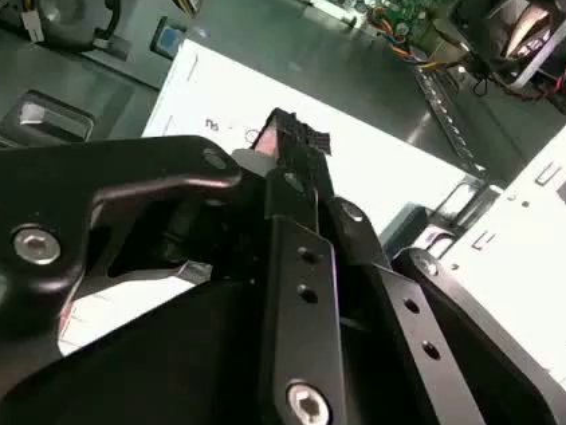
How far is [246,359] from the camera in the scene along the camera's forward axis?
77 mm

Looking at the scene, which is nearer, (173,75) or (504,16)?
(173,75)

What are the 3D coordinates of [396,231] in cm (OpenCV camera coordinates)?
(5.1, 0.8, 24.3)

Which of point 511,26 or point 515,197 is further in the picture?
point 511,26

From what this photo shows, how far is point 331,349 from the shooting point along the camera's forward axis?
7.6cm

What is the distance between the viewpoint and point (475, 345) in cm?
10.5

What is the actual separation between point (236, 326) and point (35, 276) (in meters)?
0.031

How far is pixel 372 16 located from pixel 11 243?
11.75 inches

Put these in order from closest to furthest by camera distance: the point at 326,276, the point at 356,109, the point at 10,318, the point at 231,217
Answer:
the point at 10,318 < the point at 326,276 < the point at 231,217 < the point at 356,109

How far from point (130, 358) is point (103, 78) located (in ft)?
1.007

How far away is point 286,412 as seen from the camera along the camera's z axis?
0.206 ft

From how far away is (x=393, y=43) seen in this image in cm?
32.9

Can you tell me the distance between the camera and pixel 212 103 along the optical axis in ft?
0.679

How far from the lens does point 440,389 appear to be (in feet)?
0.257

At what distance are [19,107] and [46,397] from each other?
183 mm

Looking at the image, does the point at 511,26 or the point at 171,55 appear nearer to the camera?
the point at 511,26

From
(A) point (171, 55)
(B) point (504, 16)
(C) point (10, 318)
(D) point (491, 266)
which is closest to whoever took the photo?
(C) point (10, 318)

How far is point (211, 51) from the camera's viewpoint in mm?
194

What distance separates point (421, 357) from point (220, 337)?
0.031 meters

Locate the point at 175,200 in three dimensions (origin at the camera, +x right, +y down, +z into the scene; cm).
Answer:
(-2.1, -0.2, 10.3)

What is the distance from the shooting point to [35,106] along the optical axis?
0.691ft

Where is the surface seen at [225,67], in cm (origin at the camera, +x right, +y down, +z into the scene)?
(-2.2, -5.5, 19.8)

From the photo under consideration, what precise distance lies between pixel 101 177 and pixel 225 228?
32 millimetres
